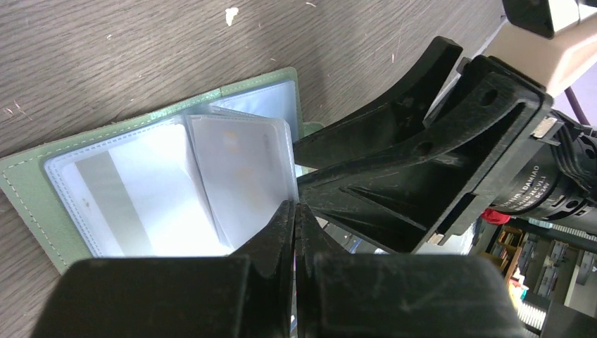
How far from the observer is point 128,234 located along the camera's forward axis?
15.4 centimetres

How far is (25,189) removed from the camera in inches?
4.70

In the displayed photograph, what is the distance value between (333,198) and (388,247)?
4.1 centimetres

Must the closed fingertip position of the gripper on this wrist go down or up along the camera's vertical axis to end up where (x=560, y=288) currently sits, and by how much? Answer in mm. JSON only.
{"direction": "down", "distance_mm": 1428}

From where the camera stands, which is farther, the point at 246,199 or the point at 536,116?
the point at 246,199

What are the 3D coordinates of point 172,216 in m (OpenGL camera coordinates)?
(-0.070, -0.025, -0.169)

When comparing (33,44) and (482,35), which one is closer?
(33,44)

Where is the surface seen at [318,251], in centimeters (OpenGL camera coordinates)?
(0.6, -2.2, -8.4)

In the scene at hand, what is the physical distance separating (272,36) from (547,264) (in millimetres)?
5130

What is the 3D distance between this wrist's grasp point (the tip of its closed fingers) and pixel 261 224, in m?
0.025

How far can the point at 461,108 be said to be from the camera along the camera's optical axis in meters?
0.133

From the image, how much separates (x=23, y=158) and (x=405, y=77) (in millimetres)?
194

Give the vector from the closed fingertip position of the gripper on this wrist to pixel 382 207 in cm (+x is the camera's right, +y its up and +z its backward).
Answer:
(4.7, -0.1, -1.1)

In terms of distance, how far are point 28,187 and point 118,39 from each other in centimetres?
7.1

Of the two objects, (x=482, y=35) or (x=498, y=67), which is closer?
(x=498, y=67)

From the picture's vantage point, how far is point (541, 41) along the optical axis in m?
0.138

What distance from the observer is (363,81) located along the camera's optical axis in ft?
0.881

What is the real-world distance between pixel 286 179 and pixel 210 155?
0.049 meters

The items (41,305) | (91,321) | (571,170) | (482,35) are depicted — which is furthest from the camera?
(482,35)

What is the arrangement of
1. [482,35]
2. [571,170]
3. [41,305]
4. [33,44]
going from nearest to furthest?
[33,44], [41,305], [571,170], [482,35]

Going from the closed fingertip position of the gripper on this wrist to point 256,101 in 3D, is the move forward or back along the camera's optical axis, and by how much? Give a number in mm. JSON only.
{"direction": "forward", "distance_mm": 33}

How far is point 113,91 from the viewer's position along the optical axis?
0.133m

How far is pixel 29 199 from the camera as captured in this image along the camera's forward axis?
12.1 centimetres

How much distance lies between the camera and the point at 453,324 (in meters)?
0.029

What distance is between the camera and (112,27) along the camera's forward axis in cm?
12.7

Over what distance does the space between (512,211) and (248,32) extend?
7.25 inches

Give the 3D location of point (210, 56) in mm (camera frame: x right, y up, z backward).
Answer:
(-47, 61, -161)
